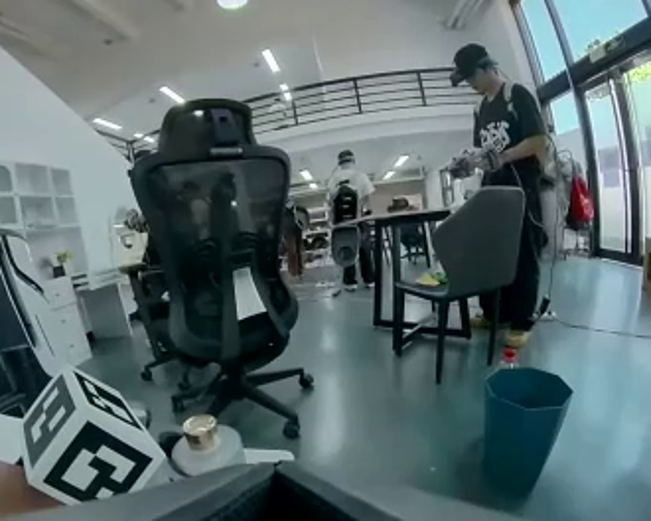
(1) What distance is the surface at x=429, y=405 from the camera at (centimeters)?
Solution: 105.9 cm.
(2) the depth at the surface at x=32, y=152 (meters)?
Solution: 1.912 m.
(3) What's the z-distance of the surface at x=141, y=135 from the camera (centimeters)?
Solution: 499.2 cm.
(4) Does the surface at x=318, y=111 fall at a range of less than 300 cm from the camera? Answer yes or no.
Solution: No.
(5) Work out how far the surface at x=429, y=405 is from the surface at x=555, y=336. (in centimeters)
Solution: 102.6 cm.
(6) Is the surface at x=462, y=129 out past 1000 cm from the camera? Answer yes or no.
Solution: No.
